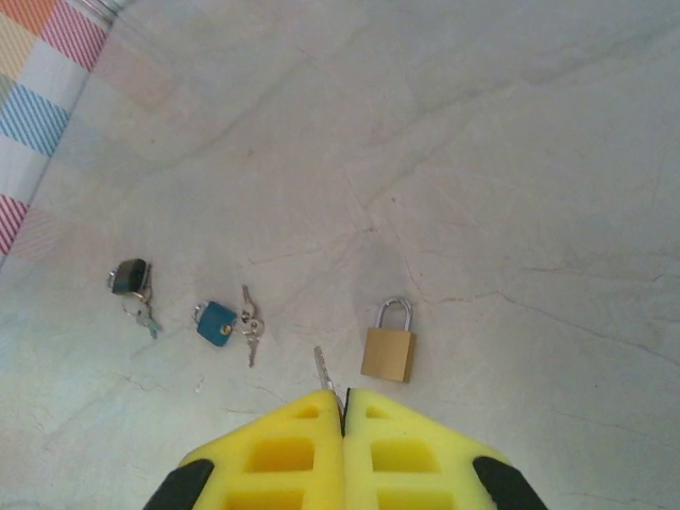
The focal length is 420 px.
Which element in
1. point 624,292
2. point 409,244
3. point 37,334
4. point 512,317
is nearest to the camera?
point 624,292

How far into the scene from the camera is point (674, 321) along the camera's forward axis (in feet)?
0.505

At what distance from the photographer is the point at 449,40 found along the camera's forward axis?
26.5cm

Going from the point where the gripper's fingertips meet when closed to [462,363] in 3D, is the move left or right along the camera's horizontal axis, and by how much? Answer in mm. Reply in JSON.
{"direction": "right", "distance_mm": 57}

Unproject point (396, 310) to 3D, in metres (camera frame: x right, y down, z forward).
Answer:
(0.033, 0.029, 0.220)

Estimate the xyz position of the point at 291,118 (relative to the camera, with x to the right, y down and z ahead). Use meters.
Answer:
(-0.034, -0.110, 0.331)

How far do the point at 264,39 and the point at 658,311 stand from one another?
38.7cm

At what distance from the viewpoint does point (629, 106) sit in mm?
189

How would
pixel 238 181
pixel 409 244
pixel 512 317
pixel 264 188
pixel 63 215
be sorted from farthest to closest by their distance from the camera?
pixel 63 215, pixel 238 181, pixel 264 188, pixel 409 244, pixel 512 317

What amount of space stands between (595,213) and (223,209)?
0.260 metres

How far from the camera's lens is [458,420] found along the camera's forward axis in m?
0.184

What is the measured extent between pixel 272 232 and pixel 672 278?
0.734 ft

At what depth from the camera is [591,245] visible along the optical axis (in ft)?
0.585

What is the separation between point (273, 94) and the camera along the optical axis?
1.177 ft

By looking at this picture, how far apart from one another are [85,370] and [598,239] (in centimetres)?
40.9

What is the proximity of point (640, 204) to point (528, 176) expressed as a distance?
4.9 centimetres

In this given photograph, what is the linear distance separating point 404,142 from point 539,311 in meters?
0.130

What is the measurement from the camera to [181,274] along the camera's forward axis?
34.3 centimetres

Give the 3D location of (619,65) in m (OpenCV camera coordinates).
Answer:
(0.137, -0.092, 0.198)

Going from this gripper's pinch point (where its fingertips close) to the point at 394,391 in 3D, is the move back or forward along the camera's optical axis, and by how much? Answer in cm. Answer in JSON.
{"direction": "forward", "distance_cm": 11.3}

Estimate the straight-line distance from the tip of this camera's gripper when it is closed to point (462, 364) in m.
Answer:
0.115

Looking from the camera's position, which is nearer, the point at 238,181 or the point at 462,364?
the point at 462,364

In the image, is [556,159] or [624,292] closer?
[624,292]

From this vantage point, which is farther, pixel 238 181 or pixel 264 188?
pixel 238 181

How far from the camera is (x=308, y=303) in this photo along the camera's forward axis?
0.256 metres

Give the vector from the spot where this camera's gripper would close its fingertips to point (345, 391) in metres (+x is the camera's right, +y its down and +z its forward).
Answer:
(0.004, 0.038, 0.132)

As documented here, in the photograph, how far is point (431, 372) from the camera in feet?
0.650
